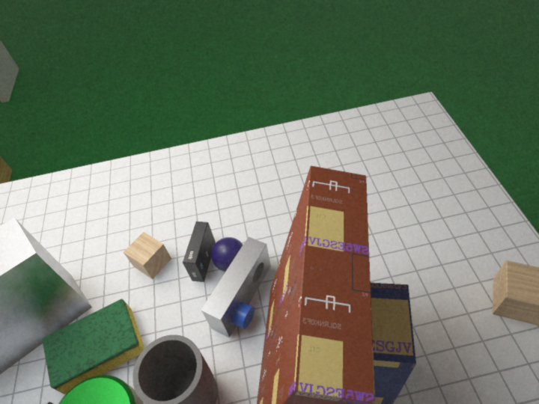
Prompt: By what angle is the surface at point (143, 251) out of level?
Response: 0 deg.

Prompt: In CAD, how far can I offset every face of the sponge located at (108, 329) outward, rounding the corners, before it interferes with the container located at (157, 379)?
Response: 5 centimetres.

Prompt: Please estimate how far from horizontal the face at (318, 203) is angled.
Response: 13 deg.

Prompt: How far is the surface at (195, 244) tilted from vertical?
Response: 90 deg.

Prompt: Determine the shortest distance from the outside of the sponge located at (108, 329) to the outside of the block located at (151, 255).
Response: 4 centimetres.

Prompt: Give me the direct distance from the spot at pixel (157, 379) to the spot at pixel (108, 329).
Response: 9 centimetres.

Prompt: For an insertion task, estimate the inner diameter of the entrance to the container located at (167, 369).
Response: 5 centimetres.

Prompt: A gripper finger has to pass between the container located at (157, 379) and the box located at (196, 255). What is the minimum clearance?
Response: 10 centimetres.

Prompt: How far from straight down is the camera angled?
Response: 39 deg.

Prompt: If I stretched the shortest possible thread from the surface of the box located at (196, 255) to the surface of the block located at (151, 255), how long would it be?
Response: 4 centimetres.

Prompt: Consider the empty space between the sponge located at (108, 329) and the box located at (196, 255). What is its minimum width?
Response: 8 centimetres.

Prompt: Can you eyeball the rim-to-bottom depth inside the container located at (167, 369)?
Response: 8 centimetres.

